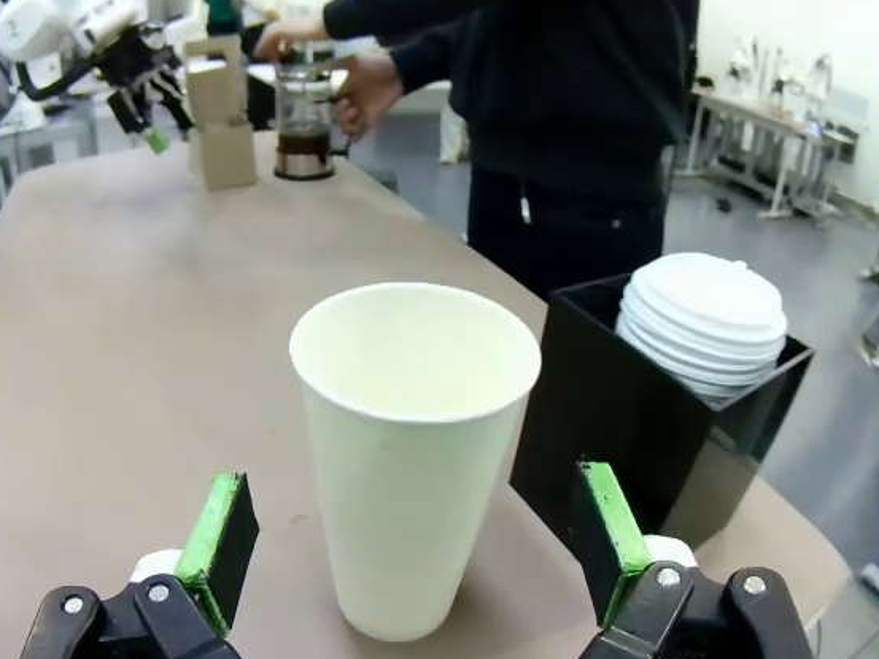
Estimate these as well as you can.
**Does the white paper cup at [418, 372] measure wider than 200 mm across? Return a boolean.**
false

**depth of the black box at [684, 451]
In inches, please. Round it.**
It's about 9 in away.

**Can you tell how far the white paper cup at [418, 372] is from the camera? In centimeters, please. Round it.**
I'd say 26 cm.

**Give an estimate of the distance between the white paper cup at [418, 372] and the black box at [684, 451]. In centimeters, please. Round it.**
Around 12 cm, point to point.

